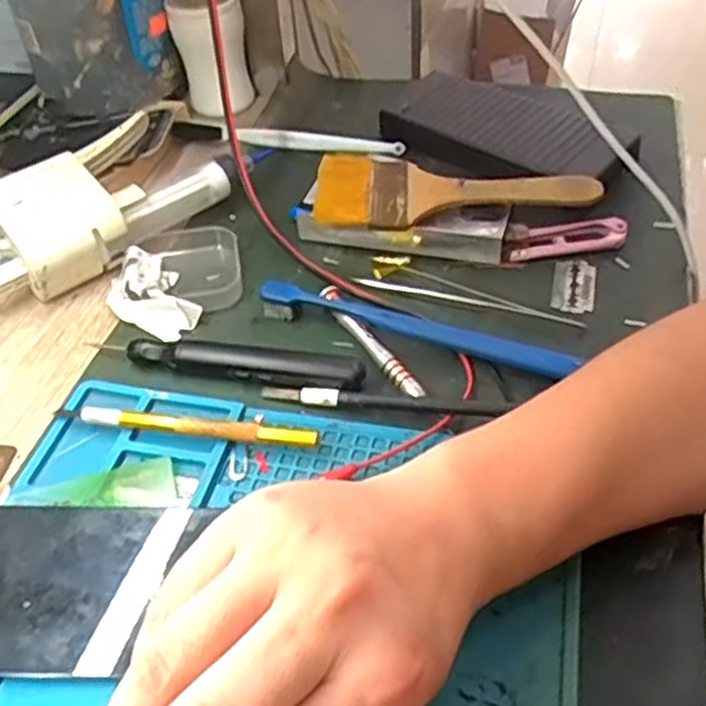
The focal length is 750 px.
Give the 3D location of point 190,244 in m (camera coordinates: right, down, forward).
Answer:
(-0.101, -0.068, 0.463)

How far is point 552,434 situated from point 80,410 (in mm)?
222

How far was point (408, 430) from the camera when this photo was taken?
1.146ft

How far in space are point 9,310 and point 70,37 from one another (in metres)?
0.22

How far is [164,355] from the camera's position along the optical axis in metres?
0.38

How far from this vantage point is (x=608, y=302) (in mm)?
405

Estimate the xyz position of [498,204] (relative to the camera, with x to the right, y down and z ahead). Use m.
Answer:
(0.084, -0.086, 0.430)

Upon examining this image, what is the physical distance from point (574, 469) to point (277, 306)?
201 mm

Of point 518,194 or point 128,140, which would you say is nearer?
point 518,194

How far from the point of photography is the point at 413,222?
423 mm

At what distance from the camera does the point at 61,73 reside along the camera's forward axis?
538mm

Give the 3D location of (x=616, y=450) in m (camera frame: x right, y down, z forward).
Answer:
(0.094, 0.035, 0.266)

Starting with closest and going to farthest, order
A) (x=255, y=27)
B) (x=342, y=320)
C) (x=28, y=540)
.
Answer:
(x=28, y=540) → (x=342, y=320) → (x=255, y=27)

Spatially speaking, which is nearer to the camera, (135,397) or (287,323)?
(135,397)

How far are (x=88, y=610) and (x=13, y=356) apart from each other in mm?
177

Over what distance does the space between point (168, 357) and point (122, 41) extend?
27.8 centimetres

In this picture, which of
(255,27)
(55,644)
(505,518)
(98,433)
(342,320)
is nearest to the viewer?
(505,518)

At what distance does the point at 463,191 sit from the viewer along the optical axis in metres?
0.43

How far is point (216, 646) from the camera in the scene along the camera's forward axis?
18.1 cm

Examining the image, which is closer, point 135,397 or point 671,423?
point 671,423

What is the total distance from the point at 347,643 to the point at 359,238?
1.006ft

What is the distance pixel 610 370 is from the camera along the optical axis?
0.951 ft

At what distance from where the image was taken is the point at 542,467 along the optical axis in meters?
0.26
